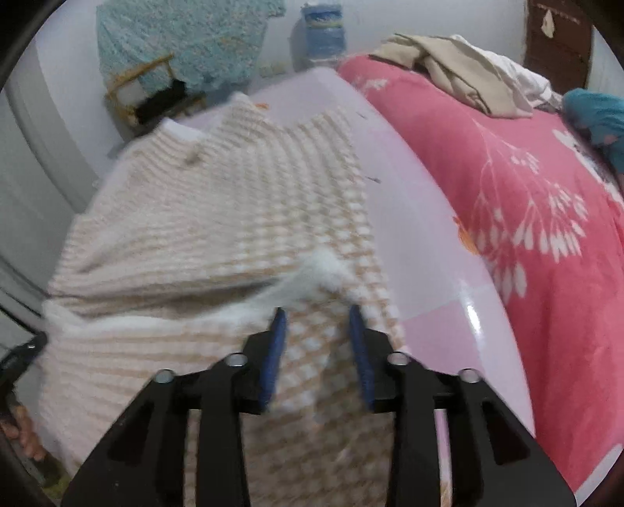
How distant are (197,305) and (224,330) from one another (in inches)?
1.11

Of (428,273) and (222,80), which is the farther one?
(222,80)

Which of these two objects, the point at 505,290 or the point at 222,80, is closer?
the point at 505,290

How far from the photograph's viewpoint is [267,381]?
7.3cm

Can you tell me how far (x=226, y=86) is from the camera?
1.214 meters

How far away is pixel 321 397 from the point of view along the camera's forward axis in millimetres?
108

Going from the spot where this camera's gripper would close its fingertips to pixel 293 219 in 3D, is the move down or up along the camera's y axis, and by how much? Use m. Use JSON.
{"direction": "up", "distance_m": 0.062}

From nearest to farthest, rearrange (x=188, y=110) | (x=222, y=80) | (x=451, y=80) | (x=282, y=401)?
(x=282, y=401), (x=451, y=80), (x=188, y=110), (x=222, y=80)

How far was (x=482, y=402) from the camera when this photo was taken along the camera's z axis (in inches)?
2.09

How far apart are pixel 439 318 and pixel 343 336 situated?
61 millimetres

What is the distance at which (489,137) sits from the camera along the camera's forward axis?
17.5cm

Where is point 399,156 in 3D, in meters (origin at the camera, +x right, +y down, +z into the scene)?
(0.075, -0.093, 0.200)

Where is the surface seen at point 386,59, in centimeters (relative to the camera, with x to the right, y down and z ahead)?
(13.0, -37.9, 33.0)

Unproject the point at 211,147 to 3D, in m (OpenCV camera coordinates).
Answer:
(-0.115, -0.120, 0.225)

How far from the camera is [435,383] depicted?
6.9cm

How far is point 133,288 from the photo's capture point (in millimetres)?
129

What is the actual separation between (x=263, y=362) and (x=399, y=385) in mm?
49

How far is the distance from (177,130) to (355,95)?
26.0cm

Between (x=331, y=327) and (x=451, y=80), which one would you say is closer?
(x=331, y=327)

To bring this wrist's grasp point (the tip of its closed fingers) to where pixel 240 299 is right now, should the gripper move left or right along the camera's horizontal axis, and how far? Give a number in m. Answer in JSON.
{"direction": "left", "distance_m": 0.046}

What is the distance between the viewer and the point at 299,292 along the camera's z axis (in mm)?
128

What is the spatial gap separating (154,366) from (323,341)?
0.104 m

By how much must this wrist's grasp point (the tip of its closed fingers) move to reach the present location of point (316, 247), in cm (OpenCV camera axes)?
(-0.2, -4.3, 1.3)

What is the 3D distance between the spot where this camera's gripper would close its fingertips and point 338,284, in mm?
24

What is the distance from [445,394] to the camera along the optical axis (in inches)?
2.53

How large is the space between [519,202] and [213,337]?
228 millimetres

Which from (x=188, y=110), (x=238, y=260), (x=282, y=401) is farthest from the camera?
(x=188, y=110)
